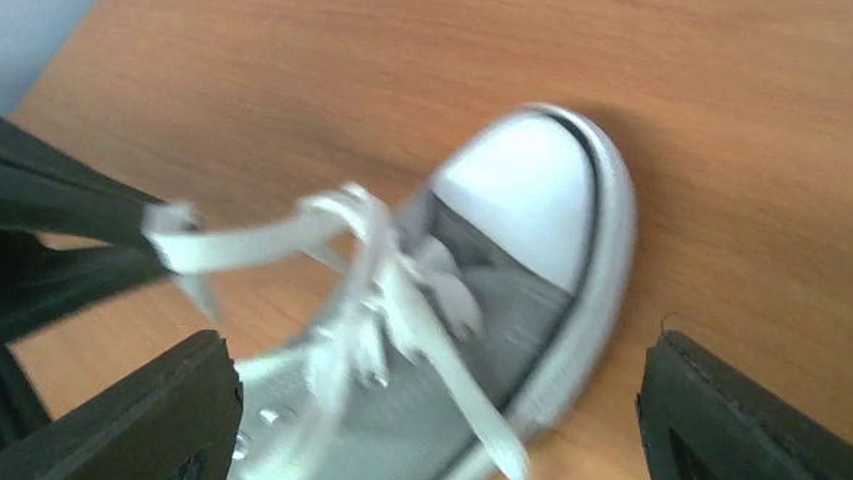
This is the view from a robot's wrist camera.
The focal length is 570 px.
In camera coordinates, the shoe at pixel (464,328) has a depth of 6.9 inches.
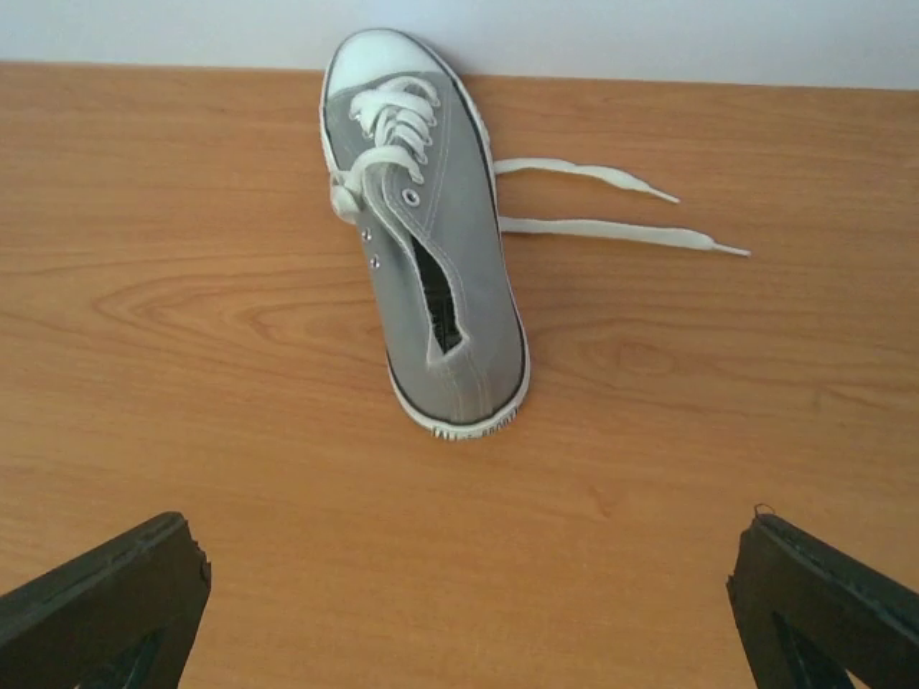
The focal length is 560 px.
In camera coordinates, the shoe at pixel (412,171) has a depth of 10.0 inches.
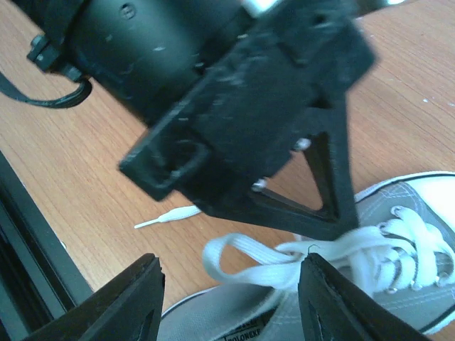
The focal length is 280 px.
In camera coordinates, the shoe at pixel (399,257) has a depth of 5.7 inches.
